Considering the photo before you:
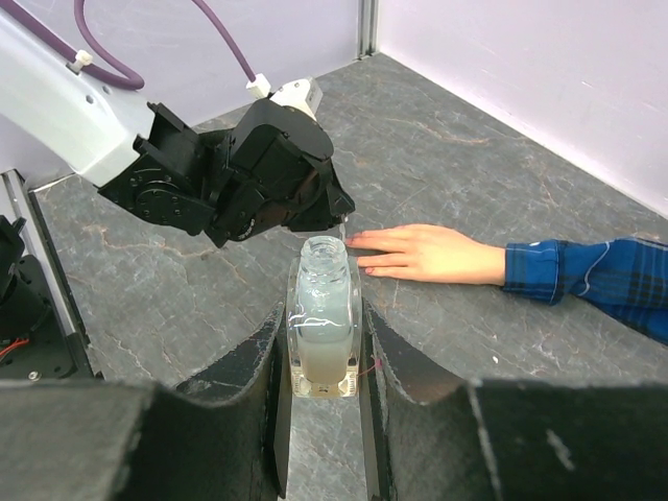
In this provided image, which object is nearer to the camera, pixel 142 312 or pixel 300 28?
pixel 142 312

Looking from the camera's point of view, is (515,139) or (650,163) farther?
(515,139)

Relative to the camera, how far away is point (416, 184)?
2.000 ft

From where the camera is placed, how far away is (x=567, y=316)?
46.7 cm

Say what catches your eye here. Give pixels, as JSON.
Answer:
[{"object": "clear bottle", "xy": [325, 297]}]

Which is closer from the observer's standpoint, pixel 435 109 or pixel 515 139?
pixel 515 139

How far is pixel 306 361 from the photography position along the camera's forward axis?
4.65 inches

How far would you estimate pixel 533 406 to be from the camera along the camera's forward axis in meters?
0.04

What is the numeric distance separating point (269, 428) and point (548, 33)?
70.5 centimetres

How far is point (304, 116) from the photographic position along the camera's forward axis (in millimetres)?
325

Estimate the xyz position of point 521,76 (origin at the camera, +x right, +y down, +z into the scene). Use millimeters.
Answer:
(310, -286, 664)

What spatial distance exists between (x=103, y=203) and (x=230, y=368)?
60.7 centimetres

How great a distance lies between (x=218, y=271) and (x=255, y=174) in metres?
0.23

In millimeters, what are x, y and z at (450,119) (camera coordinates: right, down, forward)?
(206, -230, 711)

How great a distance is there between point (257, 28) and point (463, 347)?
66.0cm

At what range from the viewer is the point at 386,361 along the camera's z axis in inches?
3.79

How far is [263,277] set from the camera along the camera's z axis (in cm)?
51.0

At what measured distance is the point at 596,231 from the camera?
1.790 ft
